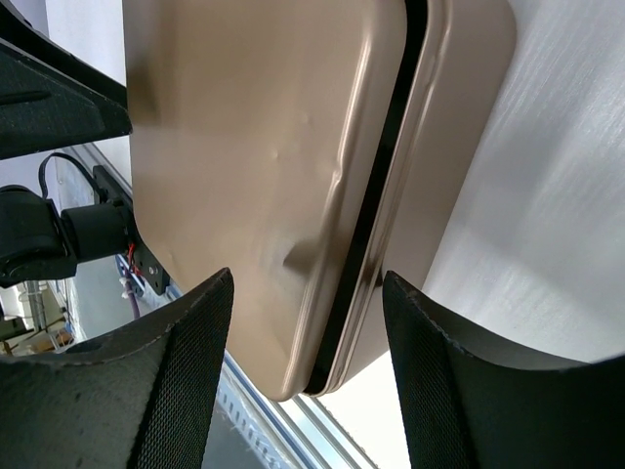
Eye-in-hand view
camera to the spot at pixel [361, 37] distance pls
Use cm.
The spot at pixel [361, 37] sits about 10.0 cm away.

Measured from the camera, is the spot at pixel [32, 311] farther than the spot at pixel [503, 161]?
yes

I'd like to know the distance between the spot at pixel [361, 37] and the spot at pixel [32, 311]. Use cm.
About 147.6 cm, straight-line.

